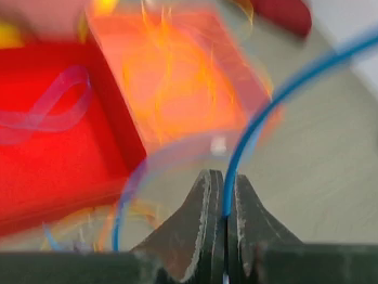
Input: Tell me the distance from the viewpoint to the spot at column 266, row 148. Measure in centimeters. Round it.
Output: 52
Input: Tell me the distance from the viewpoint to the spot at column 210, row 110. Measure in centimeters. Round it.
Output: 52
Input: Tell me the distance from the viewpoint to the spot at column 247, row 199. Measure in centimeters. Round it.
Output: 11
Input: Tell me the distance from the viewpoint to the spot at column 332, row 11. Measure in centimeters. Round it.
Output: 74
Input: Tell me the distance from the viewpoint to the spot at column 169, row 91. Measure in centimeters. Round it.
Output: 51
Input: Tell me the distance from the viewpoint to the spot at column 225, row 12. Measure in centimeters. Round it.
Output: 63
